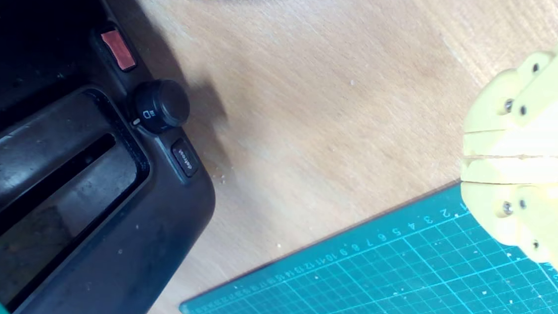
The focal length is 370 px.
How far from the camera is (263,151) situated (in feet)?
1.068

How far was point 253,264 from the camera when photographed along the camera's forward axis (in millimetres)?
413

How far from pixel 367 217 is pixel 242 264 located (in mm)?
165

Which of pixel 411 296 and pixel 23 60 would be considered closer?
pixel 23 60

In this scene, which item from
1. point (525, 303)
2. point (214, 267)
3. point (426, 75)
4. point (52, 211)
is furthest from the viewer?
point (214, 267)

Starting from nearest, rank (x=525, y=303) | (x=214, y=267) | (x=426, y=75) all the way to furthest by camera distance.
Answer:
(x=426, y=75) < (x=525, y=303) < (x=214, y=267)

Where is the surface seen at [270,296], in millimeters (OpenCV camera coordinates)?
(-10, 161, 429)

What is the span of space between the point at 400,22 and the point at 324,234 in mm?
196

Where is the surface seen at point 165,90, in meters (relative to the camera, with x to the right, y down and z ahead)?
(-0.078, -0.045, 0.253)

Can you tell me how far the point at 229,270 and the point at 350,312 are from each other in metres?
0.141

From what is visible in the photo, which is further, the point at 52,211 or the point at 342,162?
the point at 342,162

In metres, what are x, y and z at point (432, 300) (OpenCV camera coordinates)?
(0.139, 0.131, 0.350)

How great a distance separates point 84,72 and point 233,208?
196mm

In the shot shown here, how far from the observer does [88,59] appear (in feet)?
0.763

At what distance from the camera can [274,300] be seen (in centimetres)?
42.9

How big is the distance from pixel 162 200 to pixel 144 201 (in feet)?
0.054

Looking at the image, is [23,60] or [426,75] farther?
[426,75]

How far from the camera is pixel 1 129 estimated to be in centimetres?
18.2

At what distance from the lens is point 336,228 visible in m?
0.345

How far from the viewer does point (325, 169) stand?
1.032 feet

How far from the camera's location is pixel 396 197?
0.307 meters

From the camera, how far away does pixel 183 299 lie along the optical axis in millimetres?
500

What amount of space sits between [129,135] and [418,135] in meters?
0.202
